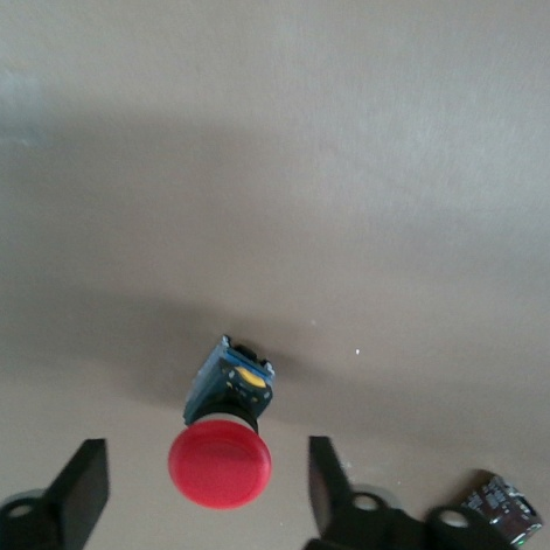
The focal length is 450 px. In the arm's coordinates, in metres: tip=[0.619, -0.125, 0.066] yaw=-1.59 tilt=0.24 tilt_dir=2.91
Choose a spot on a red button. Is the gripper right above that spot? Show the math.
Red button: at (220, 465)
Spot straight below the gripper: (209, 452)
Gap right in the picture ≈ 0.003 m
Gap up in the picture ≈ -0.005 m
Picture right, in the arm's axes = (cos(yaw), sin(yaw)) = (cos(-1.59), sin(-1.59)) = (-0.019, -1.000)
Picture up, in the arm's axes = (-sin(yaw), cos(yaw)) = (1.000, -0.019)
Move = gap right * picture right + gap up * picture up = 0.003 * (-0.019, -1.000) + (-0.005) * (1.000, -0.019) = (-0.005, -0.003) m
Goal = tip + move = (0.619, -0.125) + (-0.005, -0.003) = (0.614, -0.128) m
Distance to move = sqrt((-0.005)^2 + (-0.003)^2) = 0.006 m
Lined up (within 0.02 m)? 0.006 < 0.02, so yes
